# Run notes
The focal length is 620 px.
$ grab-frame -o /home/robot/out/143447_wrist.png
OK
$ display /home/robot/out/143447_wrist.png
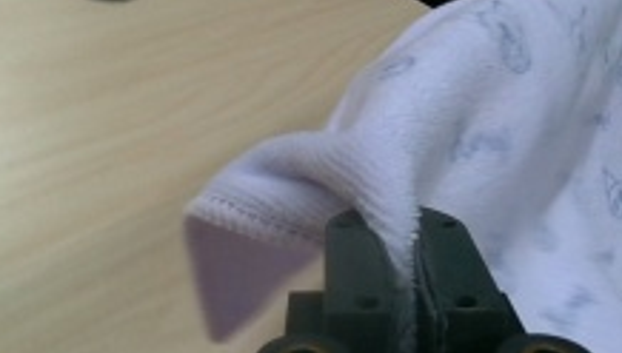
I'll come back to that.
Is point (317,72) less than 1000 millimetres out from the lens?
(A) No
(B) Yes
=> (B)
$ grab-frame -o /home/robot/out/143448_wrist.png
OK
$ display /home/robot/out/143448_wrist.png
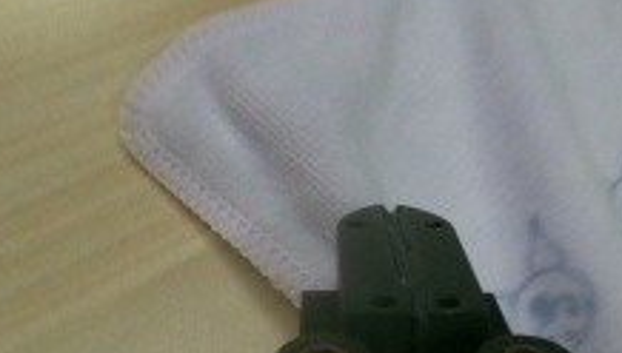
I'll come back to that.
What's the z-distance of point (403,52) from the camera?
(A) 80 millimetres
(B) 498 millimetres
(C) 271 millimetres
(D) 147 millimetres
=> (D)
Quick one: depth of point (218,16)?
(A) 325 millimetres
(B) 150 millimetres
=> (B)
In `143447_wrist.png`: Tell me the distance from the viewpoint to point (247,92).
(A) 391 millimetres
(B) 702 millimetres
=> (A)
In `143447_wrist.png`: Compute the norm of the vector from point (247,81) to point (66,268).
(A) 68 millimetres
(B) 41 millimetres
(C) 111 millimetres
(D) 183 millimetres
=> (D)
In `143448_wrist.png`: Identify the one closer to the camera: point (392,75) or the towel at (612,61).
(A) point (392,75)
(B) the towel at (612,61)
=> (A)
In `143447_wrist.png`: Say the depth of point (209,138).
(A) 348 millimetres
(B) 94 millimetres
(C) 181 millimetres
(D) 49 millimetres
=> (A)
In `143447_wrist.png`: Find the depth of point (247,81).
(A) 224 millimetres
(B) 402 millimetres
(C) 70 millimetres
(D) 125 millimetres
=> (B)
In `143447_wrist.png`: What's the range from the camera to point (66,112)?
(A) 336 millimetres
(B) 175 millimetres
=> (A)
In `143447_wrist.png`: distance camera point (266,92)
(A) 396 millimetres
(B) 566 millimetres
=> (A)
